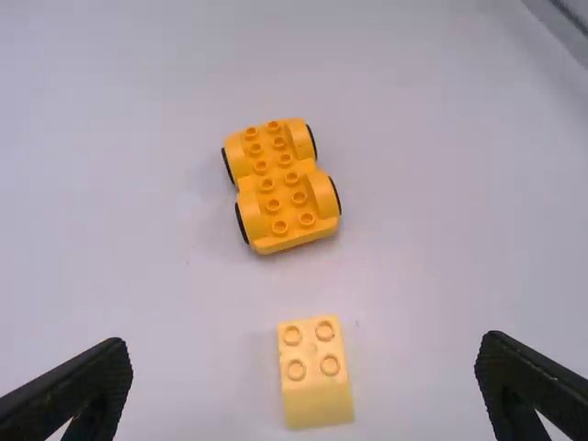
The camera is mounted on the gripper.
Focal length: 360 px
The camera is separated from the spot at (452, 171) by 0.243 m.
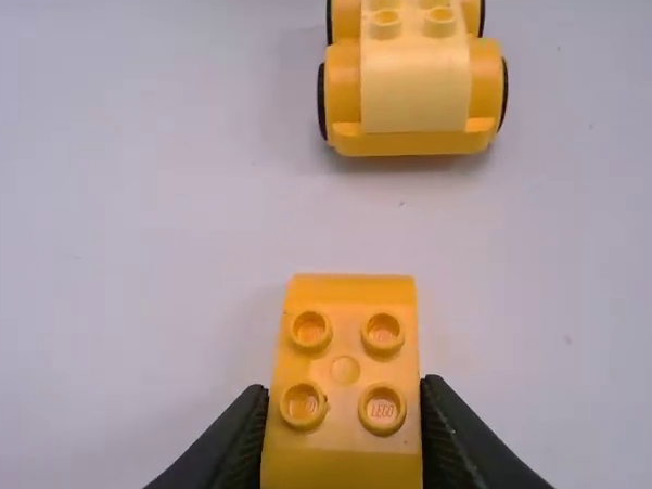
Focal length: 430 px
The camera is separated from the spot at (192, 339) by 0.121 m.
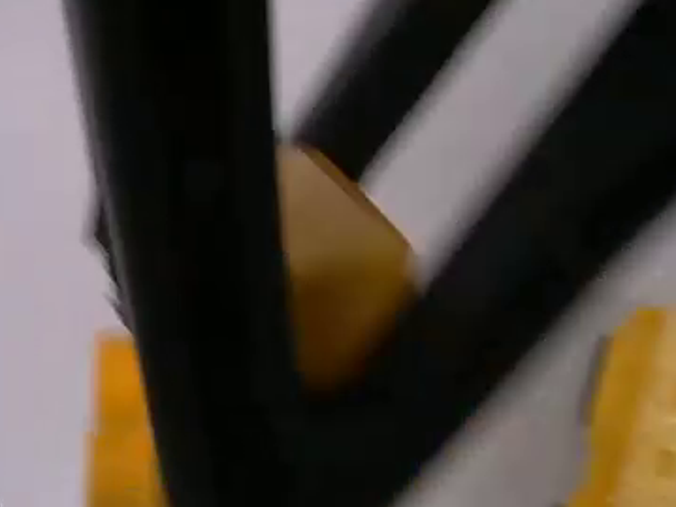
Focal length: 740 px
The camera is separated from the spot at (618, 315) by 0.222 m.
